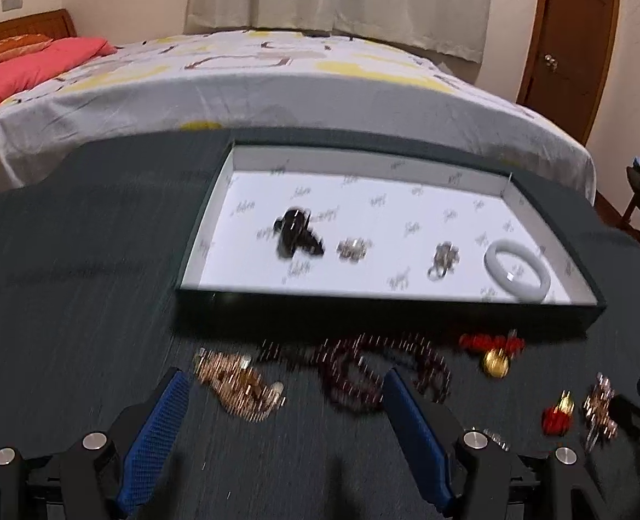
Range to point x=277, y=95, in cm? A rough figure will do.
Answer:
about 50 cm
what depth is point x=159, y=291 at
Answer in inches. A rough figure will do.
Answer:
about 8 in
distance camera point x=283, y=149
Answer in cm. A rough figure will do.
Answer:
about 33 cm
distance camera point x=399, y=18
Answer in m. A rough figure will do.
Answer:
about 1.44 m
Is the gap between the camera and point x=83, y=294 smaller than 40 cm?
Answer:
yes
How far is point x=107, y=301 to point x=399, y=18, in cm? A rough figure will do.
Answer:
about 192 cm
